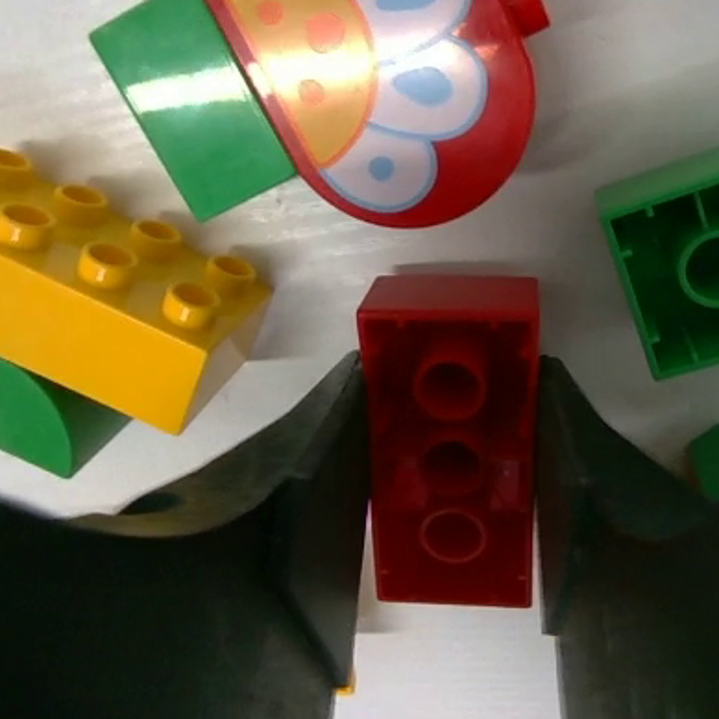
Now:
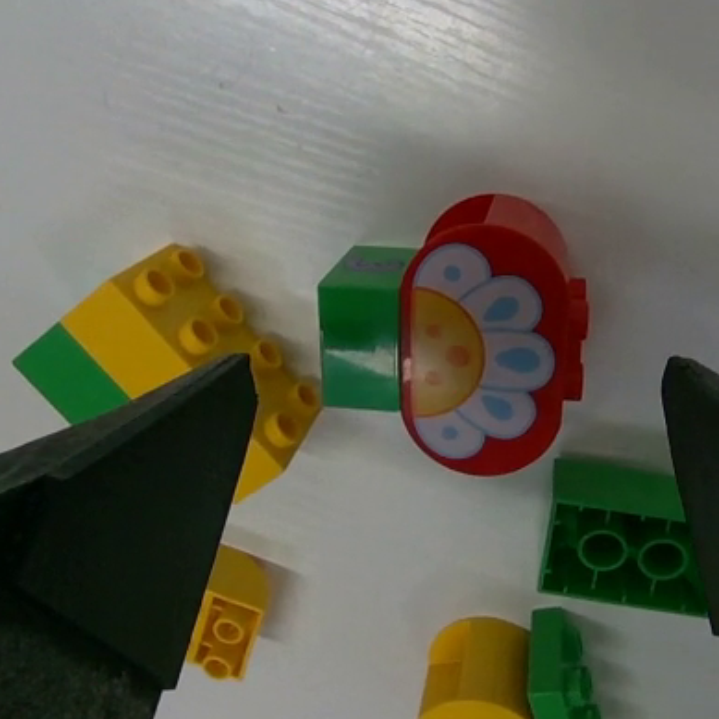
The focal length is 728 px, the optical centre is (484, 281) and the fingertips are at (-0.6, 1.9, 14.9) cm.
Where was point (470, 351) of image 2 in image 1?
[336, 14]
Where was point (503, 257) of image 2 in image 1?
out of view
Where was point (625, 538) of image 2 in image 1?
out of view
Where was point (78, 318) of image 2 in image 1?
out of view
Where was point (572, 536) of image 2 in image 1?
[660, 265]
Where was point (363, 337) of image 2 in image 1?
[187, 80]
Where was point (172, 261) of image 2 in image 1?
out of view
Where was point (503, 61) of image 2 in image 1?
out of view
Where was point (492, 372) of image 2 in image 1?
[384, 29]
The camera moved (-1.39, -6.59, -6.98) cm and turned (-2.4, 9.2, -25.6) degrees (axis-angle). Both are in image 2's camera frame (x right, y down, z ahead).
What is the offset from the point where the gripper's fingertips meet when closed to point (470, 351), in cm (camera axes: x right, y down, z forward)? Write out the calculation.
Match in image 1: (336, 14)
Lens distortion: small
Without the rotation = (336, 14) rotated by (2.4, -9.2, 25.6) degrees = (356, -96)
Disparity in y = -96 - 351 = -447 px
Pixels from centre = -96 - 281 = -377 px
Depth = (focal length * move down - pixels from centre * move ahead) / disparity = (728 * (-6.59) - (-377) * (-6.98)) / (-447) = (-4797.52 - 2631.46) / (-447) = -7428.98 / (-447) = 16.6 cm
Right of the camera = (x - centre x) * depth / focal length = (470 - 484) * 16.6 / 728 = -0.3 cm
Down from the camera = (y - centre y) * depth / focal length = (351 - 281) * 16.6 / 728 = 1.6 cm
From the fingertips = (right, down, depth) - fingertips = (-0.3, 1.6, 16.6) - (-0.6, 1.9, 14.9) = (0.3, -0.3, 1.7) cm
Would the fingertips close on that exact spot? maybe
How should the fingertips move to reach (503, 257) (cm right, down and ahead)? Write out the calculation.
Match in image 1: out of view, so can't triangulate
Depth by eye: about 15.8 cm
Right of the camera = (x - centre x) * depth / focal length = (503 - 484) * 15.8 / 728 = 0.4 cm
Down from the camera = (y - centre y) * depth / focal length = (257 - 281) * 15.8 / 728 = -0.5 cm
From the fingertips = (right, down, depth) - fingertips = (0.4, -0.5, 15.8) - (-0.6, 1.9, 14.9) = (1.0, -2.4, 0.9) cm
Would the fingertips close on that exact spot? no
